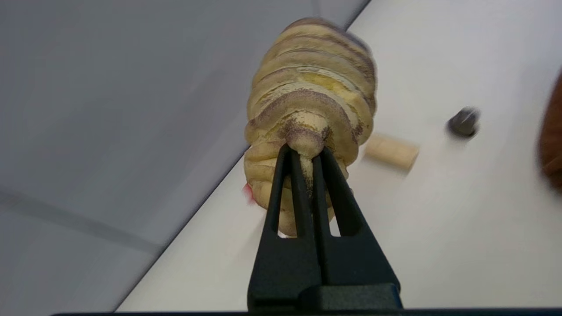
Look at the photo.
Q: Can you tell how far pixel (1, 211) is from the camera? [centimetres] Just the number.
A: 22.9
Q: Can you tell how far pixel (477, 152) is from the camera? [centimetres] Just the number.
A: 35.1
Q: Can you tell how far pixel (458, 217) is from the camera? [centimetres] Just the number.
A: 32.0
Q: Can you tell how far pixel (76, 266) is from the camera? [centimetres] Just the number.
A: 30.2
Q: Can you tell how far pixel (201, 127) is from the camera? [centimetres] Just the number.
A: 36.1
Q: Can you tell how far pixel (239, 168) is from the camera? [centimetres] Just the number.
A: 43.4
